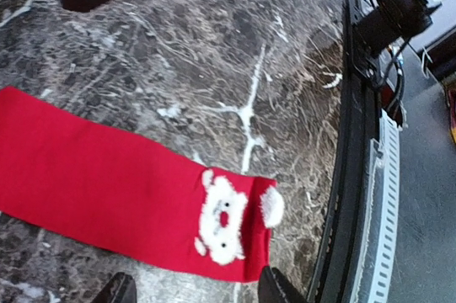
Seen through the front of a slide of this image, which side holds the red sock at (103, 186), left or right?
Left.

Which way should the gripper drift, right or left, to bump into the red sock at (103, 186)?
Left.

